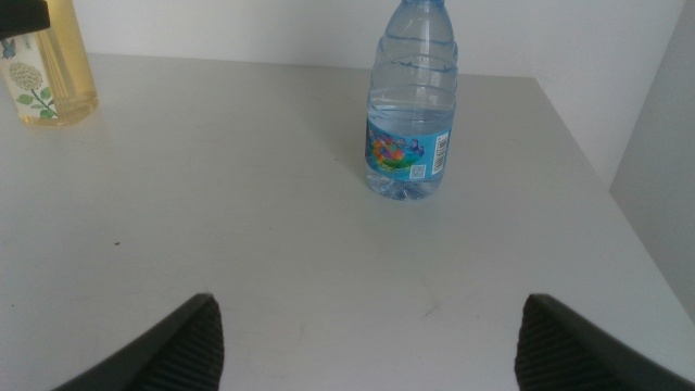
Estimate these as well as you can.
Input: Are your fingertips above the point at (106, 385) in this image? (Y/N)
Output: Y.
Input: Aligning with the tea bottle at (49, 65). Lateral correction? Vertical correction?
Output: 27.0 cm to the left / 2.7 cm up.
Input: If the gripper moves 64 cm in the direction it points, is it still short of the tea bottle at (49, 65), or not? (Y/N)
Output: N.
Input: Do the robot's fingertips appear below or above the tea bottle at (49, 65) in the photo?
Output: Below.
